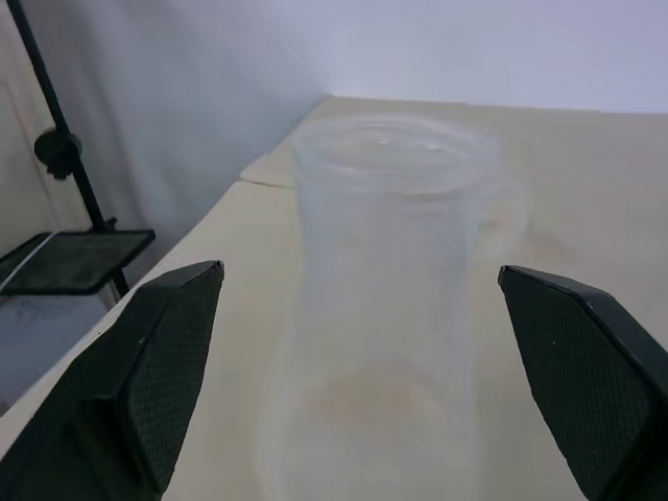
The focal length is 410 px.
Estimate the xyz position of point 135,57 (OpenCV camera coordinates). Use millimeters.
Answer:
(-390, -383, 797)

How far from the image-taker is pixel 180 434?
2.93 inches

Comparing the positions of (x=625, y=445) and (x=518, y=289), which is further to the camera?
(x=518, y=289)

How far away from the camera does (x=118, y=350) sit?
0.061m

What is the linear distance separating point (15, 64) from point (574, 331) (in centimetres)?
98.2

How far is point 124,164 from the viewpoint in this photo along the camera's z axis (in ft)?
2.979

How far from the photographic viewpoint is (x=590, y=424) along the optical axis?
6.8 cm

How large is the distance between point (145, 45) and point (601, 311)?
0.921 m

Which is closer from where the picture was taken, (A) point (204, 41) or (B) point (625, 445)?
(B) point (625, 445)

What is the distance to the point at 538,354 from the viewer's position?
0.085m

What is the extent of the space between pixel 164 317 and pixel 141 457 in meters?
0.021

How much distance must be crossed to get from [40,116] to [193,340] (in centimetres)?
93.7

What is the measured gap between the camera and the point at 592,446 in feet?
0.220

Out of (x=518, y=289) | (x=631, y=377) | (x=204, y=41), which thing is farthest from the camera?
(x=204, y=41)

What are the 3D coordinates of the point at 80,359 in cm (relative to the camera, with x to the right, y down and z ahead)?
(-3.8, 1.6, 6.0)

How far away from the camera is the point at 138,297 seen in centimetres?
7.3

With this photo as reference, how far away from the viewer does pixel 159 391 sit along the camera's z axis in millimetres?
66

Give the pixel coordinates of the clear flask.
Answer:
(386, 312)
